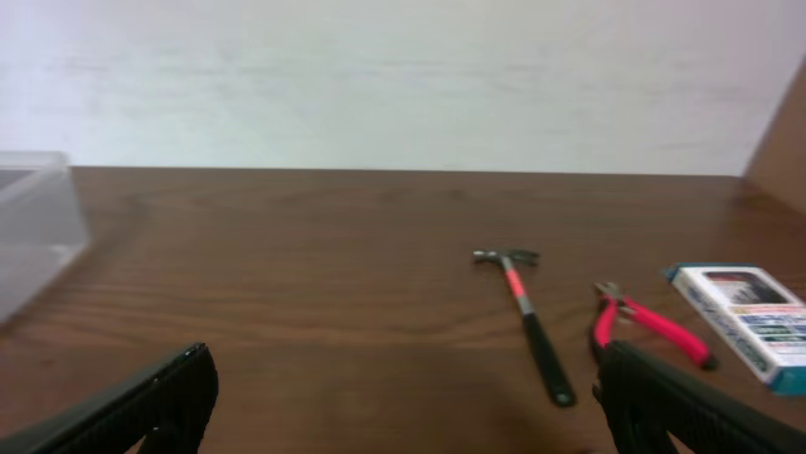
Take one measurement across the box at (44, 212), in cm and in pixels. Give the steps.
Real span ~ 12.2 cm
Edges: (44, 153), (44, 286)
Apparent span = 286 - 153 = 133 px
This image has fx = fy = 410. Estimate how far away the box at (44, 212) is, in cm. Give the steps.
Depth = focal length * real span / apparent span = 410 * 12.2 / 133 = 37.6 cm
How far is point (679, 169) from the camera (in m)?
0.625
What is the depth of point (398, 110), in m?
0.561
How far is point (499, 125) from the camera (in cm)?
57.9
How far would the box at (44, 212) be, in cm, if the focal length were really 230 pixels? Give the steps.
Depth = focal length * real span / apparent span = 230 * 12.2 / 133 = 21.1 cm
